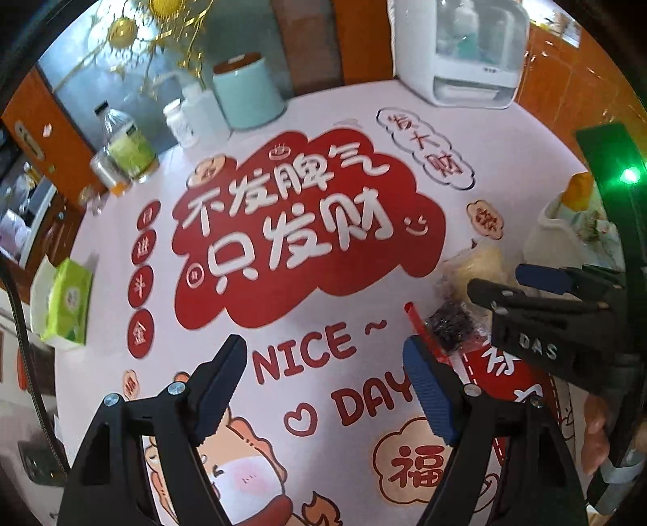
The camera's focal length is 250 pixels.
Question: From the camera's point of view, is the spot at (x=469, y=108) more than 10 inches away? Reply YES or NO.
Answer: YES.

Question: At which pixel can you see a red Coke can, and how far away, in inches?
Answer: Red Coke can not visible.

Question: If you measured straight from the spot at (x=483, y=385) to the dark snack located at (x=451, y=326) with a ruler, what would you get?
Answer: 2.7 inches.

